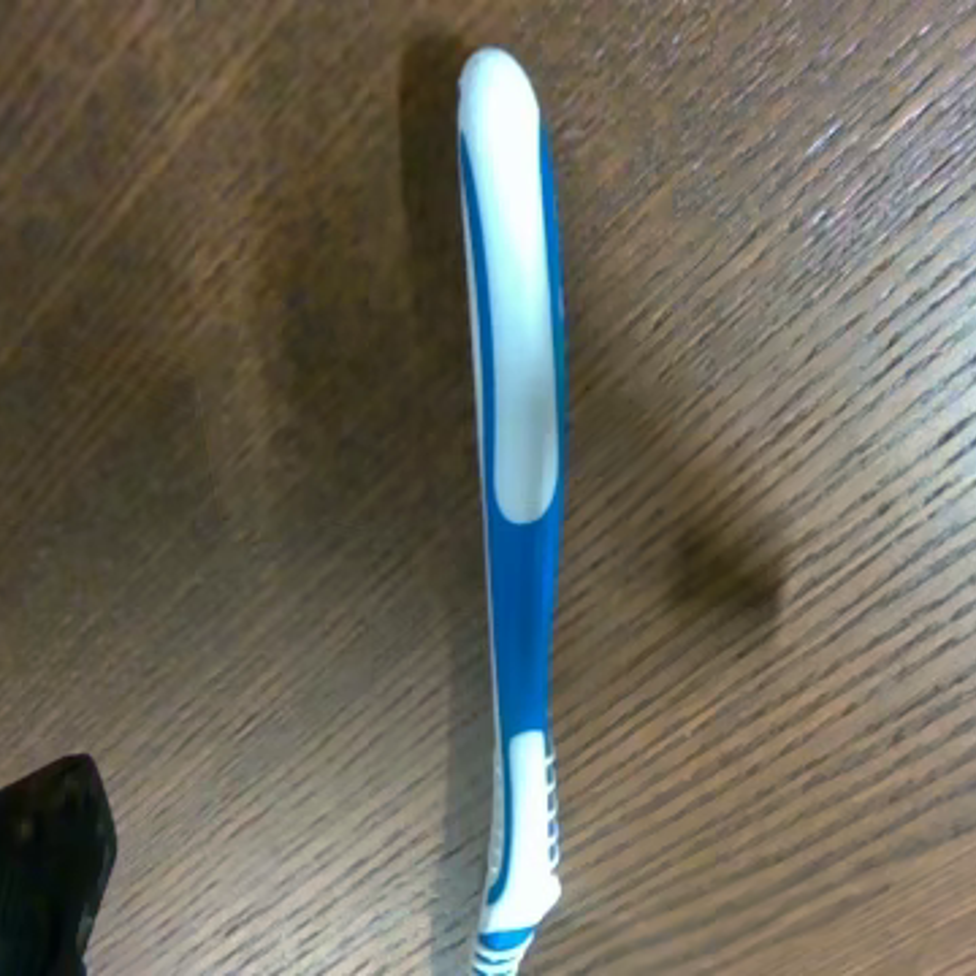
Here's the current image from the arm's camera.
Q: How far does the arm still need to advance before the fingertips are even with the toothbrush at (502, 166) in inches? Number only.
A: 1
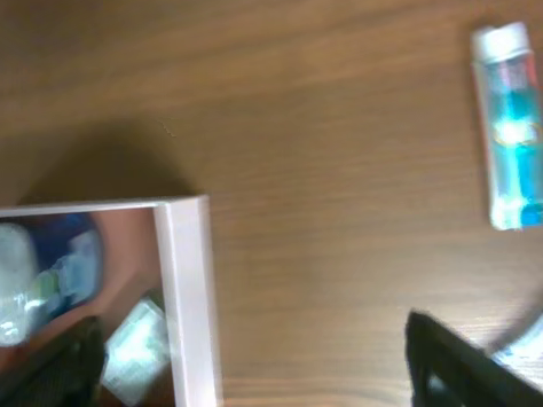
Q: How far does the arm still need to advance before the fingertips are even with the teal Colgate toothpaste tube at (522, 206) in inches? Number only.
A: 7
